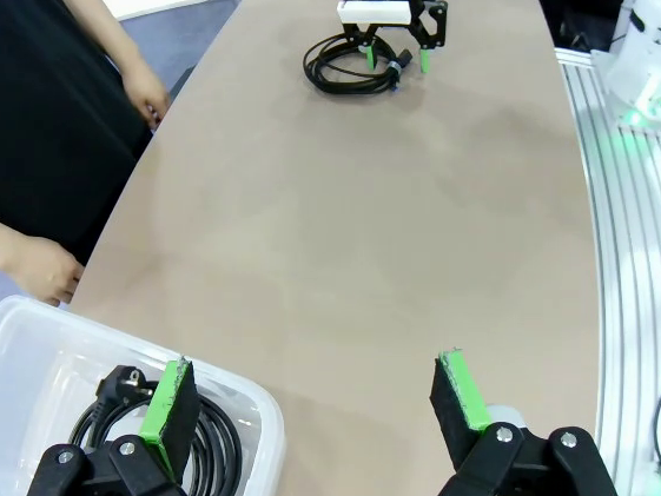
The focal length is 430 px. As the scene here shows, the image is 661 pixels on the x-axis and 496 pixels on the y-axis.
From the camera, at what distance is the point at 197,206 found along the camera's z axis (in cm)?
50.8

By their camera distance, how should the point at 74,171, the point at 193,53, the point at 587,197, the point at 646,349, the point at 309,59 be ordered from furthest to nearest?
the point at 193,53 → the point at 309,59 → the point at 74,171 → the point at 646,349 → the point at 587,197

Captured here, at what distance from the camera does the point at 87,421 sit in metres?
0.352

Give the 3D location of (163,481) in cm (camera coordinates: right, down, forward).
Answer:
(-3.6, 5.1, 7.9)

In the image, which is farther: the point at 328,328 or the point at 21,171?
the point at 21,171

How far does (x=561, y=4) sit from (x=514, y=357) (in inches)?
72.12

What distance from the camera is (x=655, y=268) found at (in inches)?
20.33

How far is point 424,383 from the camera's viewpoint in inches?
14.29

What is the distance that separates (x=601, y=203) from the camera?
0.586 m

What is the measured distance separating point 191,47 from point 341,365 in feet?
8.102

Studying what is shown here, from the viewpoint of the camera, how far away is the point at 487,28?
2.012ft

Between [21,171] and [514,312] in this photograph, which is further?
[21,171]

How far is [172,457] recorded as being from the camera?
0.101 metres

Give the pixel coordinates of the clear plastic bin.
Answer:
(8, 338)

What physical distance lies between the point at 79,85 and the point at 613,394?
2.857 ft

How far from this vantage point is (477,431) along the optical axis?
0.098 meters

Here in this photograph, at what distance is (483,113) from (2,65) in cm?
63.7

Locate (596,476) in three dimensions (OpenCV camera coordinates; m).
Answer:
(0.061, 0.051, 0.073)
